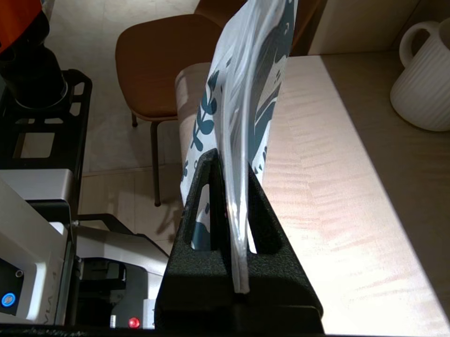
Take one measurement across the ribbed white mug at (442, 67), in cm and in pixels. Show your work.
Physical size ≈ 12.4 cm
Edges: (442, 20), (442, 131)
Size in pixels = 131 - 20 = 111 px
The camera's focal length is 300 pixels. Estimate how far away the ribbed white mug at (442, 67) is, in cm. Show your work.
Depth = focal length · physical size / size in pixels = 300 · 12.4 / 111 = 33.5 cm
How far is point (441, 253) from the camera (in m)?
0.29
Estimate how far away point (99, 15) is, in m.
1.94
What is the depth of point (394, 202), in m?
0.32
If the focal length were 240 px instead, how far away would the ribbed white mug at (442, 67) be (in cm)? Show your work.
Depth = focal length · physical size / size in pixels = 240 · 12.4 / 111 = 26.8 cm
